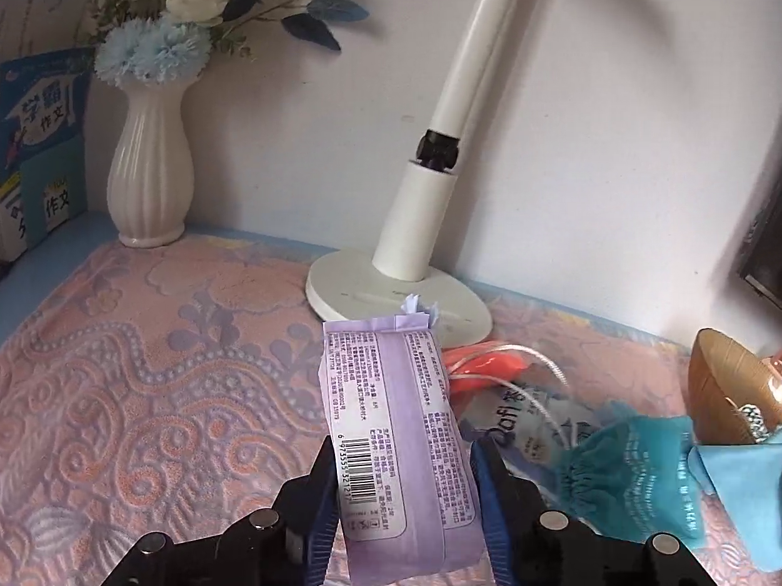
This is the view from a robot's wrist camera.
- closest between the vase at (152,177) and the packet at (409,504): the packet
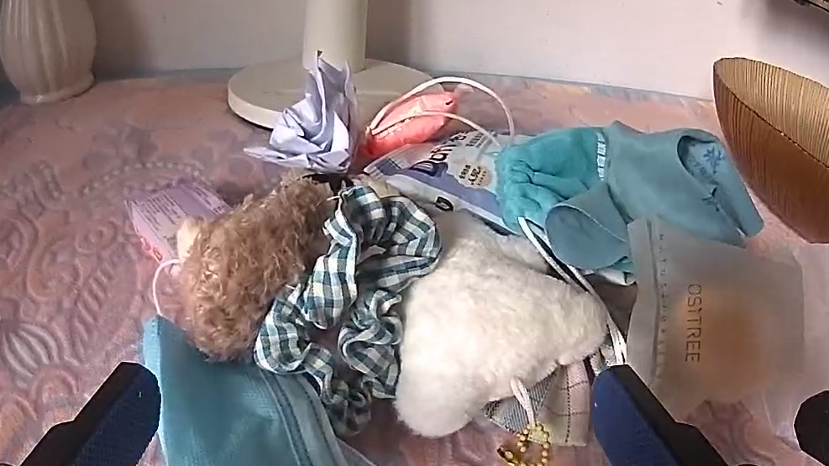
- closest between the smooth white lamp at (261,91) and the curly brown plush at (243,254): the curly brown plush
